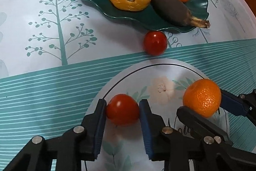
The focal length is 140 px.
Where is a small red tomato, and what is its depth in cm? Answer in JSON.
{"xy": [122, 109], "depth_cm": 10.6}
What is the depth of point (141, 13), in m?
0.168
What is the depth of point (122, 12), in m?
0.153
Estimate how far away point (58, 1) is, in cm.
16.2
